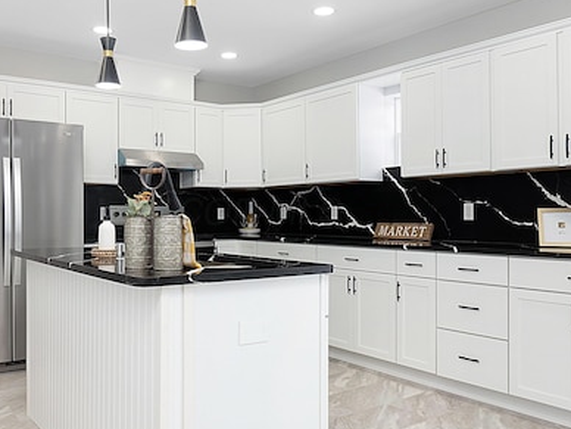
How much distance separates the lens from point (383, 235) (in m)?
4.69

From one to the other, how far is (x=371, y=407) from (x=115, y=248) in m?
1.79

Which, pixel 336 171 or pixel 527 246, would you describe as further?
pixel 336 171

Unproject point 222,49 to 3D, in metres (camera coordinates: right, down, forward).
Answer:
(-0.57, -1.49, 4.89)

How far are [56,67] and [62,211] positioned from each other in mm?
1483

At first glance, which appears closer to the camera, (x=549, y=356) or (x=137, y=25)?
(x=549, y=356)

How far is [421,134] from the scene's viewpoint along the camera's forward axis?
4.12 meters

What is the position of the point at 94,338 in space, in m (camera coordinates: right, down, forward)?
(-0.81, 0.52, 2.26)

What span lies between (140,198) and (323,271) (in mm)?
831

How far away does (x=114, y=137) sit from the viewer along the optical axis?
4.82 meters

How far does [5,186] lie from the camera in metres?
3.94

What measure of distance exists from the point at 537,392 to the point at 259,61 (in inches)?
145

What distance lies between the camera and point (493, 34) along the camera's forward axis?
403cm

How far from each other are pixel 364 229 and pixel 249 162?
4.65 ft

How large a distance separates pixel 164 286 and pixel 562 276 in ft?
7.44

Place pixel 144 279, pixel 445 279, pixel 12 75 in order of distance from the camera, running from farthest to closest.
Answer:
pixel 12 75
pixel 445 279
pixel 144 279

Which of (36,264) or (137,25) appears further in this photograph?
(137,25)

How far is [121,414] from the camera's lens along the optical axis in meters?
2.04

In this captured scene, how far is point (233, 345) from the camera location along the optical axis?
1.99 metres

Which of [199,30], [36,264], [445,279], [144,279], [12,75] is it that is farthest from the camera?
[12,75]

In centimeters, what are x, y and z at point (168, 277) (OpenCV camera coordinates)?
(-39, 21, 177)

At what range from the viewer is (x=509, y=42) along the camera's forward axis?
3585 mm

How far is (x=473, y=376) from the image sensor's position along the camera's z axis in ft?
11.4
